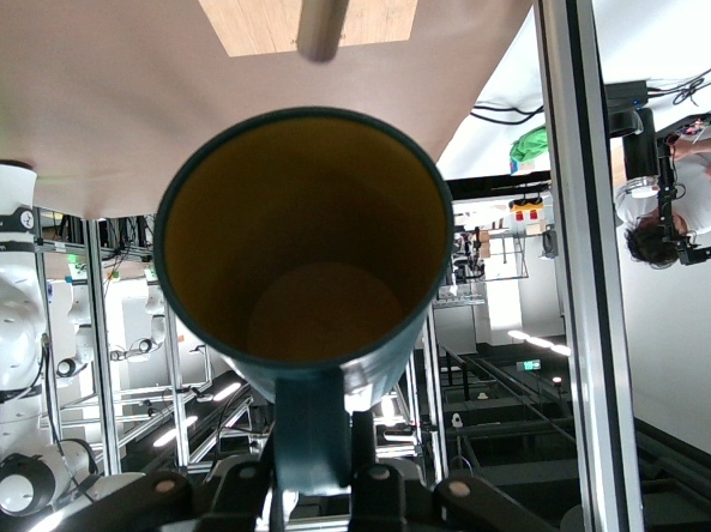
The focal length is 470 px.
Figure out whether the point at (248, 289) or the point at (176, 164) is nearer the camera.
The point at (248, 289) is closer to the camera.

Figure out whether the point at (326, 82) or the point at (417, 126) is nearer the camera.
The point at (326, 82) is closer to the camera.

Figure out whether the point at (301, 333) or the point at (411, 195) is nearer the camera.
The point at (411, 195) is closer to the camera.

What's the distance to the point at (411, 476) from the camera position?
5.1 inches, roughly.

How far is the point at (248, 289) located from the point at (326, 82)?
Best guess: 25.3 inches.

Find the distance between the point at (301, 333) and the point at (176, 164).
Roughly 41.4 inches in a straight line.

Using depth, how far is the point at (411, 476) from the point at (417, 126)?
Estimated: 37.3 inches.

